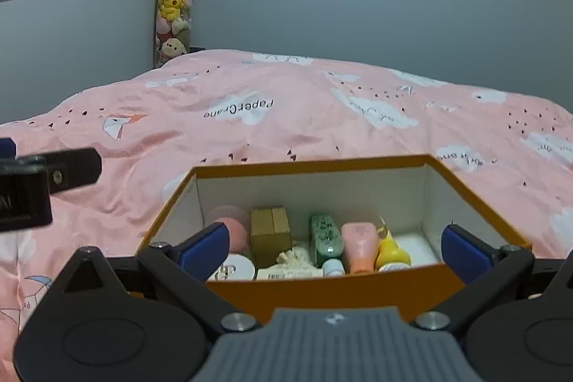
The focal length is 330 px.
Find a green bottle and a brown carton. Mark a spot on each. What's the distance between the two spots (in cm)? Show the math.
Green bottle: at (326, 236), depth ≈ 35.9 cm
Brown carton: at (270, 234), depth ≈ 34.0 cm
Gap across the image ≈ 6.0 cm
Depth gap = 35.9 − 34.0 = 1.9 cm
Distance = √(gap across the image² + depth gap²) = √(6.0² + 1.9²) = 6.3 cm
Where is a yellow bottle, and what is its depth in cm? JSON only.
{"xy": [391, 252], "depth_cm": 34.2}
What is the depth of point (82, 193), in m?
0.37
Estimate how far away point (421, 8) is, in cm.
201.8
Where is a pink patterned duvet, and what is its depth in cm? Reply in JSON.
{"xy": [297, 124], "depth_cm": 67.3}
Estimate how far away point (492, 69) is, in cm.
212.1
